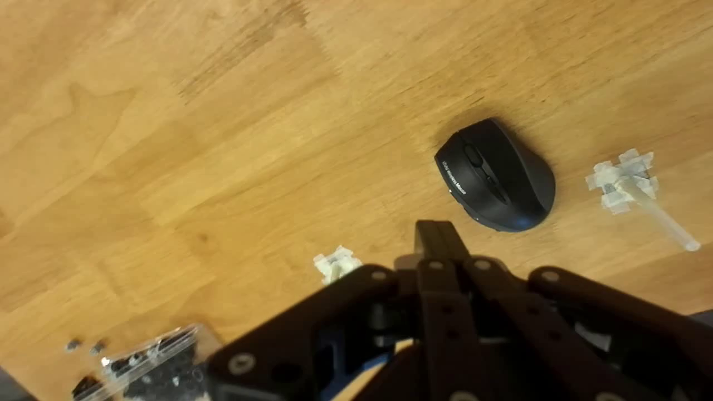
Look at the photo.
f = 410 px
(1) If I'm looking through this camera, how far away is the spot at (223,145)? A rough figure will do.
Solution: 37 centimeters
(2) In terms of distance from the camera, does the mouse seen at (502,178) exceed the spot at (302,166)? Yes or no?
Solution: No
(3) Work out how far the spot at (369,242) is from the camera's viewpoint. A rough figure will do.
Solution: 38 centimeters
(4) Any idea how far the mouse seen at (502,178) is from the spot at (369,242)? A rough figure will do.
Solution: 14 centimeters
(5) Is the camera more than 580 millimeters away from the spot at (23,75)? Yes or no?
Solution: No
